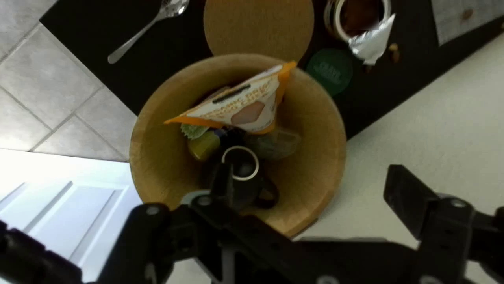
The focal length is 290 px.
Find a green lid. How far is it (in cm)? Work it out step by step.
Location: (329, 68)
Opposite edges: (316, 53), (348, 84)
Size in pixels = sqrt((348 - 316)^2 + (84 - 53)^2) = 45 px
Real size: about 8.6 cm
Depth = focal length * real size / size in pixels = 290 * 8.6 / 45 = 55.4 cm
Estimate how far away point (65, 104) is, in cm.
128.4
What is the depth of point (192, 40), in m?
0.493
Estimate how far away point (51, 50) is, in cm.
118.5
